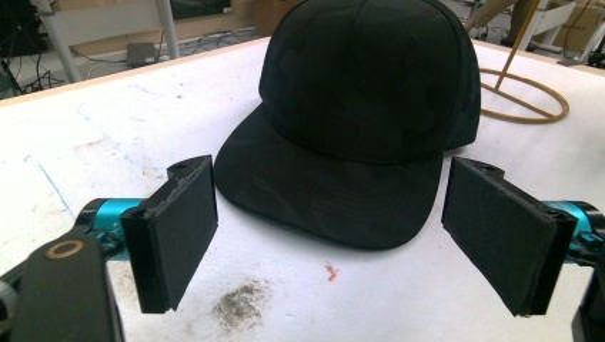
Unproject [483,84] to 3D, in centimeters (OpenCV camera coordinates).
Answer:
(25.6, -12.3, 43.8)

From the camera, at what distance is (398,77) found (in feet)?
0.762

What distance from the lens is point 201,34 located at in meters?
2.714

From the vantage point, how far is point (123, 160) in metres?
0.264

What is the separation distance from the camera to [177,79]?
0.408 m

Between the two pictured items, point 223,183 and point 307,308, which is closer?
point 307,308

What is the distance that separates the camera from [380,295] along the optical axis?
0.176m

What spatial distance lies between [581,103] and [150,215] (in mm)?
545

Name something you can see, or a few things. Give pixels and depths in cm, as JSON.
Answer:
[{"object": "cap", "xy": [364, 79], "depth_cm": 23.7}]

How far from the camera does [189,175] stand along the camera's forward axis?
0.089 metres

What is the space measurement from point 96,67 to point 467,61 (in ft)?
8.515

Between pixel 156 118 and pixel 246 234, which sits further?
pixel 156 118

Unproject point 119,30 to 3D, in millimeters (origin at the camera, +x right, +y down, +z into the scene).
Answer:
(-1012, -777, 1694)

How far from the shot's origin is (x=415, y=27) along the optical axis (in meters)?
0.226

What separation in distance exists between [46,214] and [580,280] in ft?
1.152

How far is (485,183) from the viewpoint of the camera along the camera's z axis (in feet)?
0.279

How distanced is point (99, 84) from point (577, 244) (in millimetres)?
460
